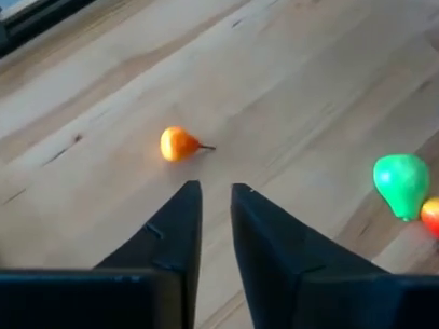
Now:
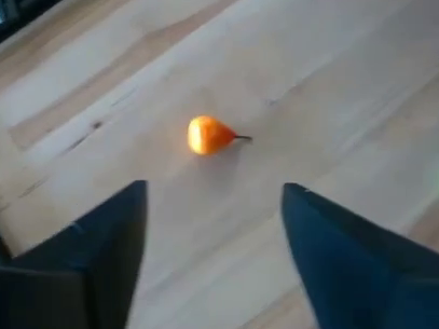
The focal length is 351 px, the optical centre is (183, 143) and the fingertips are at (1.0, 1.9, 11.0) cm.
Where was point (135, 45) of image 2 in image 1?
[111, 71]
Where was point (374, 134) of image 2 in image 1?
[313, 143]
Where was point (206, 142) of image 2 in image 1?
[176, 150]
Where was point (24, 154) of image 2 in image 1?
[7, 166]
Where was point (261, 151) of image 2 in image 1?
[223, 159]
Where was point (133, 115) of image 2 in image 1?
[110, 129]
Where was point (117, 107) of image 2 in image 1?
[96, 122]
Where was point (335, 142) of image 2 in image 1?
[283, 151]
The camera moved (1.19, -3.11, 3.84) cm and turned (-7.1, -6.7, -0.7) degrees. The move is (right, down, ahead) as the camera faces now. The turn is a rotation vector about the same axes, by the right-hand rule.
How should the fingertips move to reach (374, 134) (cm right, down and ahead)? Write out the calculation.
Same point in image 1: (313, 143)
Lens distortion: small
Corrected for the turn = (313, 143) rotated by (7.1, 6.7, 0.7) degrees = (364, 100)
Disparity in y = 100 - 134 = -34 px
Pixels from centre = 100 - 143 = -43 px
Depth = (focal length · move down - pixels from centre · move ahead) / disparity = (351 · (-3.11) - (-43) · 3.84) / (-34) = (-1091.61 - (-165.12)) / (-34) = -926.49 / (-34) = 27.2 cm
Right of the camera ≈ 15.0 cm
Down from the camera ≈ -0.7 cm
Offset = (right, down, depth) - fingertips = (15.0, -0.7, 27.2) - (1.0, 1.9, 11.0) = (14.0, -2.6, 16.2) cm
Between the fingers? no
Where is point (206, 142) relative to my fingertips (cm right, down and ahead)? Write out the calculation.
Same point in image 1: (176, 150)
Lens distortion: small
Corrected for the turn = (176, 150) rotated by (7.1, 6.7, 0.7) degrees = (217, 106)
Disparity in y = 106 - 142 = -36 px
Pixels from centre = 106 - 143 = -37 px
Depth = (focal length · move down - pixels from centre · move ahead) / disparity = (351 · (-3.11) - (-37) · 3.84) / (-36) = (-1091.61 - (-142.08)) / (-36) = -949.53 / (-36) = 26.4 cm
Right of the camera = (x - centre x) · depth / focal length = (206 - 183) · 26.4 / 351 = 1.7 cm
Down from the camera = (y - centre y) · depth / focal length = (142 - 143) · 26.4 / 351 = -0.1 cm
Offset = (right, down, depth) - fingertips = (1.7, -0.1, 26.4) - (1.0, 1.9, 11.0) = (0.7, -2.0, 15.4) cm
Between the fingers? no
